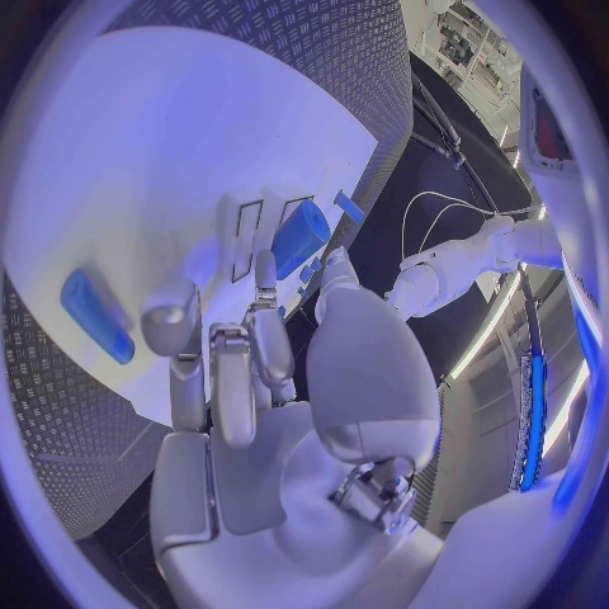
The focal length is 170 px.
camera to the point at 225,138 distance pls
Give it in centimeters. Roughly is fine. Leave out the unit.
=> 6
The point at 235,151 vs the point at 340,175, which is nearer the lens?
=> point at 235,151
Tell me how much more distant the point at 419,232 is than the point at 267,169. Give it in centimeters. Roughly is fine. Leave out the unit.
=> 50
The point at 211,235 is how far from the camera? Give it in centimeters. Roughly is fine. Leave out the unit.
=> 10
